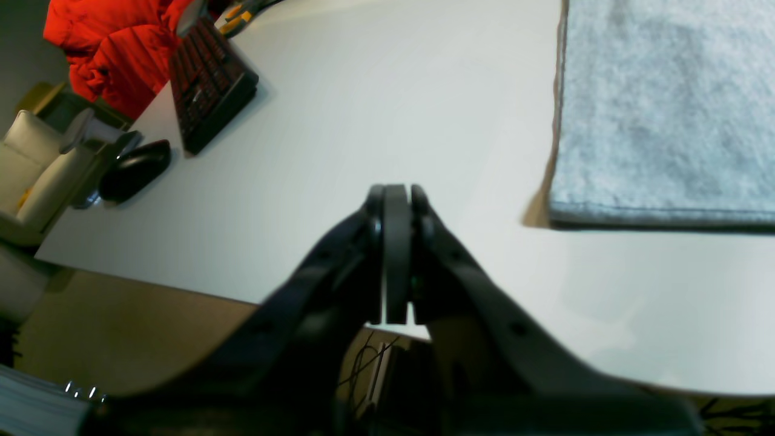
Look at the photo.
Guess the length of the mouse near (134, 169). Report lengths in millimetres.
109 mm.
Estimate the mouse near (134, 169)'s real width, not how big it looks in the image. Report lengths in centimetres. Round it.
5 cm.
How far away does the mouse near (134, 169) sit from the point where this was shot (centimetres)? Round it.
41 cm.
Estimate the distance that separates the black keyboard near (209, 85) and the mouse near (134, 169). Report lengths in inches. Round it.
6 in.
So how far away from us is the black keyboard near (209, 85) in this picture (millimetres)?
415 mm.
